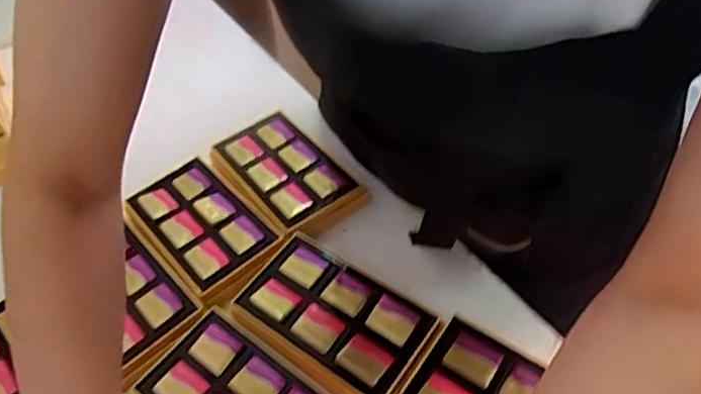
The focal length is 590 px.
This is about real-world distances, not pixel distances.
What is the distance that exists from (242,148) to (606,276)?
40.8 centimetres

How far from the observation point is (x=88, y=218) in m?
0.333

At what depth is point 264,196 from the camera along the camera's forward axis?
63.3 cm

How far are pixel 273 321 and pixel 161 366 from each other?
0.104 m

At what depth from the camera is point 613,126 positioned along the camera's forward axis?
1.942 feet

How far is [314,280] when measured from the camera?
574 millimetres

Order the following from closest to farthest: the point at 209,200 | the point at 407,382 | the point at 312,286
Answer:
the point at 407,382 → the point at 312,286 → the point at 209,200

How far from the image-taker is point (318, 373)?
0.500m

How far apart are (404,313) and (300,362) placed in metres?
0.102

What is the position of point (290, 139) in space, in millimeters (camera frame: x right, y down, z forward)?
(-72, -68, 692)

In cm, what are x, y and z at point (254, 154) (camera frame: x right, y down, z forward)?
(-11.4, -5.0, 68.3)

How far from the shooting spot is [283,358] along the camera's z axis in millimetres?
509

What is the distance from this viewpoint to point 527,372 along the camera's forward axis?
49.6 cm

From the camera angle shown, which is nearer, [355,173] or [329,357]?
[329,357]

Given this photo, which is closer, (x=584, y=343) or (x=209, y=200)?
(x=584, y=343)

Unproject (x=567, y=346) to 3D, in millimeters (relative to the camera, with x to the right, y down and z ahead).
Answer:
(123, 85, 357)

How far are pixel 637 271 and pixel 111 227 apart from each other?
0.306 meters

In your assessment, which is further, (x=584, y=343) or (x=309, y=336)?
(x=309, y=336)

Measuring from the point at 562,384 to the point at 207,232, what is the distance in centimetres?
37.4

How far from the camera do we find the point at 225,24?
757 mm

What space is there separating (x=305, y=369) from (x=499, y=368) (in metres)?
0.158

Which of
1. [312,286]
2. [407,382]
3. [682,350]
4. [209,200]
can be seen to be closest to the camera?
[682,350]

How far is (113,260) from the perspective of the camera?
35.0cm
